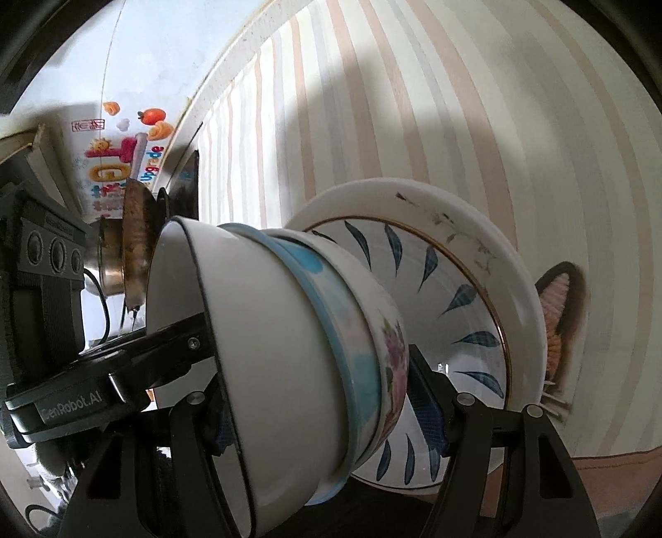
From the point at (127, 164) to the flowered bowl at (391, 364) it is 73.4 cm.
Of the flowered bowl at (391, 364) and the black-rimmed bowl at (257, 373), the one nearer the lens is the black-rimmed bowl.
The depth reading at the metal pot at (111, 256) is 57.0 cm.
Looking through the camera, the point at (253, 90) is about 24.2 cm away.
